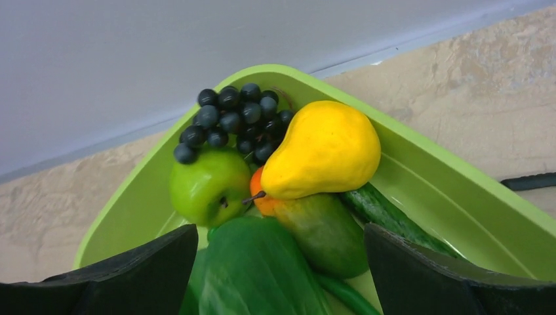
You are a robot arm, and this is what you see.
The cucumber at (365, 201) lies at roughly 8.9 in from the camera.
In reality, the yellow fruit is 3.0 in wide.
